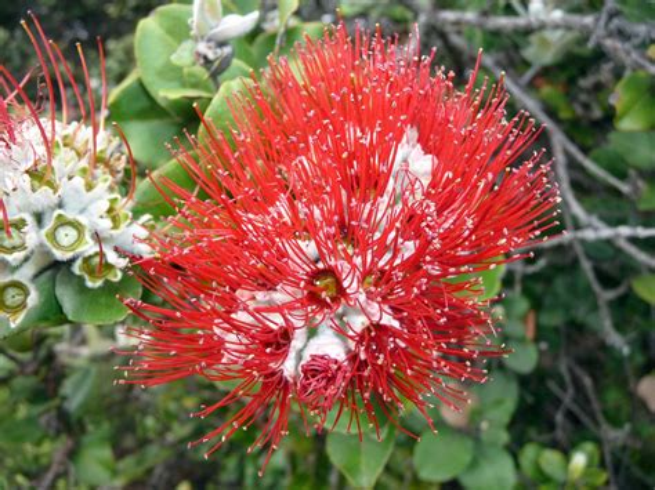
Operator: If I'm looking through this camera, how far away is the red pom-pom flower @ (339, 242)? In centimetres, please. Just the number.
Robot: 18.7
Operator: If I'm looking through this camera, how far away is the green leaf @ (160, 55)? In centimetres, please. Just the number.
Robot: 22.6
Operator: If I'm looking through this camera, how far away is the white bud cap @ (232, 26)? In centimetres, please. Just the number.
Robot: 21.0
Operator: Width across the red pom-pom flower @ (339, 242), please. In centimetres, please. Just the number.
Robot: 8.4
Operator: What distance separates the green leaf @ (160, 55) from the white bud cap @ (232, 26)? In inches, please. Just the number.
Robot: 0.9
